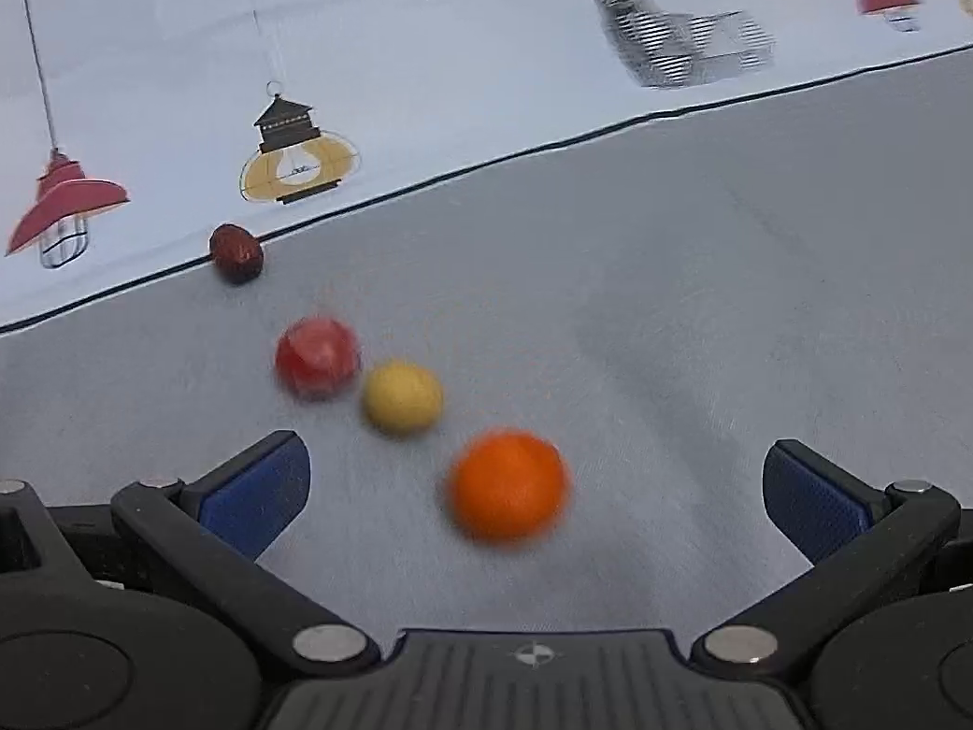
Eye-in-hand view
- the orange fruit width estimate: 3.7cm.
